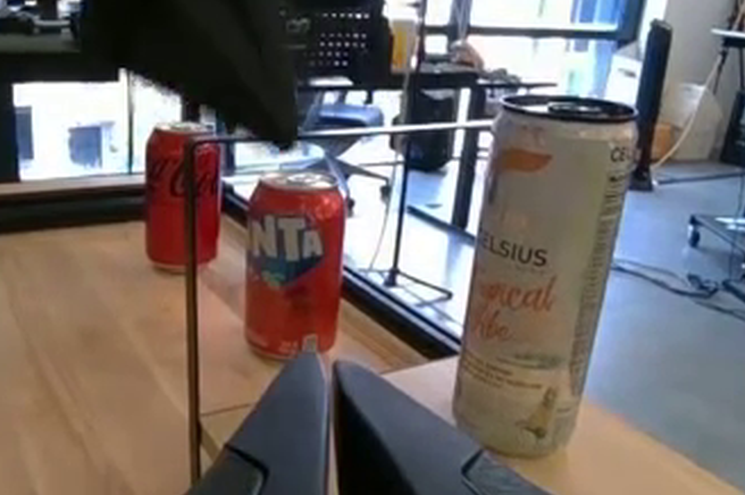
Along the direction of approach, how far does the can @ x=562, y=160 lie ahead of the tips, in cm? Tell me briefly.
18.6cm.
Could you work out how far sideways the hand needs to shift to line up with the can @ x=562, y=160, in cm? Tell me briefly.
10.1cm right.
